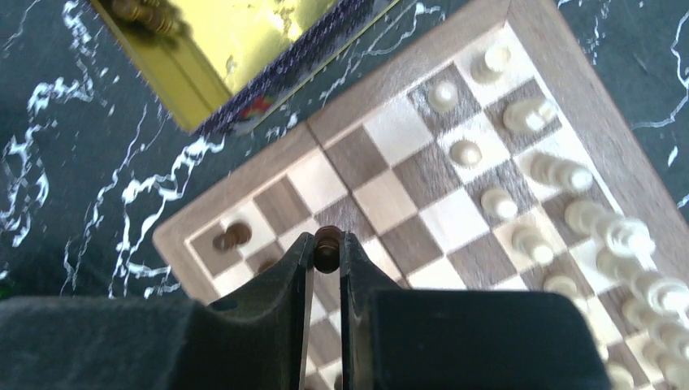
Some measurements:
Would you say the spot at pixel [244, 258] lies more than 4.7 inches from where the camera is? yes
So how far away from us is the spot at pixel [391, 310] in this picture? approx. 1.3 inches
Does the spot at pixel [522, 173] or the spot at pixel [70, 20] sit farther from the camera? the spot at pixel [70, 20]
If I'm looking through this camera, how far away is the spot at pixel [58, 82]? approx. 10.8 inches
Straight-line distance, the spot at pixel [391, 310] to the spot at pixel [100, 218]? approx. 12.9 inches
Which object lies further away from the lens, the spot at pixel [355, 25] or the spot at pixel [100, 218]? the spot at pixel [100, 218]
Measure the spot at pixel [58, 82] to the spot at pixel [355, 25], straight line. approx. 9.5 inches
